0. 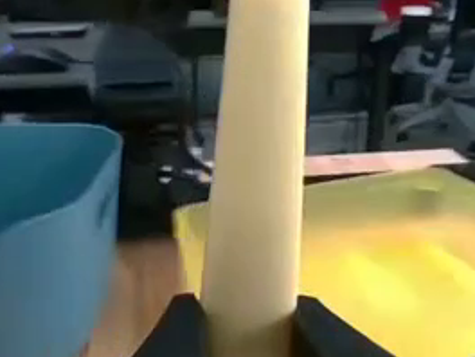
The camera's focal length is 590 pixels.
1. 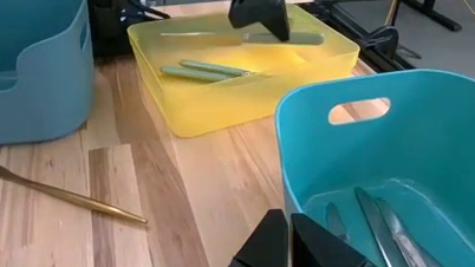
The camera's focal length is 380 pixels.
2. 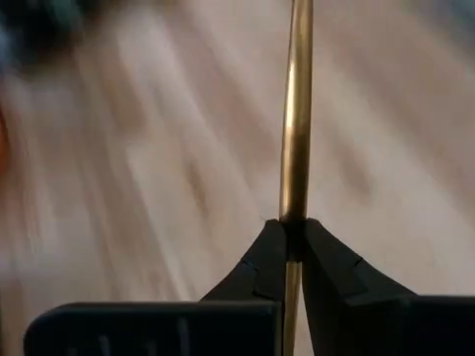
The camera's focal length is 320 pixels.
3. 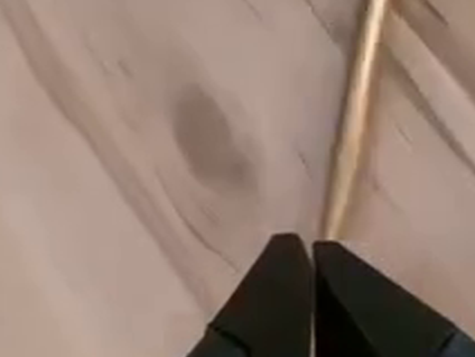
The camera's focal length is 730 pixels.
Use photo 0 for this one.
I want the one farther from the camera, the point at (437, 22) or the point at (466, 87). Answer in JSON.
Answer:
{"answer": "point at (466, 87)"}
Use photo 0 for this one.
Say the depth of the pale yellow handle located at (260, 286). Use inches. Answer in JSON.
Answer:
{"answer_in": 3.9}
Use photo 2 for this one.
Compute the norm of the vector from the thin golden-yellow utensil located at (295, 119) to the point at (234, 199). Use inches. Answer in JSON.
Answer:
{"answer_in": 6.9}
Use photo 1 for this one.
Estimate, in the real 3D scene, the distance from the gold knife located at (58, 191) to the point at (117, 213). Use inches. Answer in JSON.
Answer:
{"answer_in": 2.7}
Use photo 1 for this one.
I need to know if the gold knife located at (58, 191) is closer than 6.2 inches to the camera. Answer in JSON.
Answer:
{"answer": false}
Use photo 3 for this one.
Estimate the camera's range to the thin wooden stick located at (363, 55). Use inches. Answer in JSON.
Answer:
{"answer_in": 8.0}
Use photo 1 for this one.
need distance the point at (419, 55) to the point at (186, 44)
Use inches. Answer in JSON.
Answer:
{"answer_in": 94.1}
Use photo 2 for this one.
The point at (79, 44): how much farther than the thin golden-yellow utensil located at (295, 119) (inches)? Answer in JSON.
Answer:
{"answer_in": 11.5}
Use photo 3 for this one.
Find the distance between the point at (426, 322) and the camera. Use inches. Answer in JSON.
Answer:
{"answer_in": 3.1}
